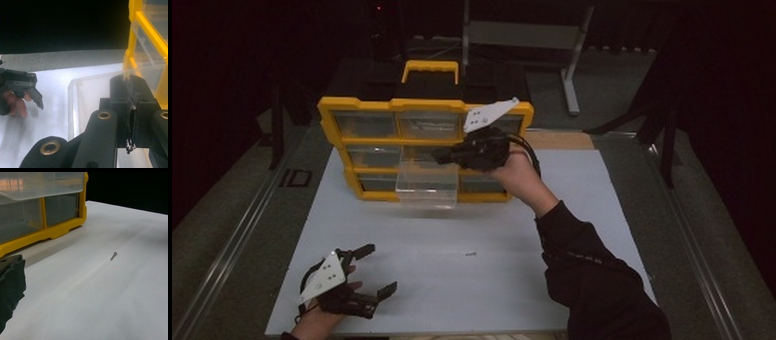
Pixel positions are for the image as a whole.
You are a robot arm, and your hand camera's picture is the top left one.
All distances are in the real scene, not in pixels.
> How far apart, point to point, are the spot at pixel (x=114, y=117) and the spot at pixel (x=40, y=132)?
328 mm
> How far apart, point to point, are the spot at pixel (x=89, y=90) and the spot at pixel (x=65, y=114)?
201 mm
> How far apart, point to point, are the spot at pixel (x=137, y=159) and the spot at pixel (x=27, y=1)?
1066 mm
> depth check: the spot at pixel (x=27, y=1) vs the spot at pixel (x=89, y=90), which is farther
the spot at pixel (x=27, y=1)
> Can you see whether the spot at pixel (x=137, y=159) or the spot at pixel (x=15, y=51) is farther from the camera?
the spot at pixel (x=15, y=51)
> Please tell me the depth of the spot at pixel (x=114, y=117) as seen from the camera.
69 mm
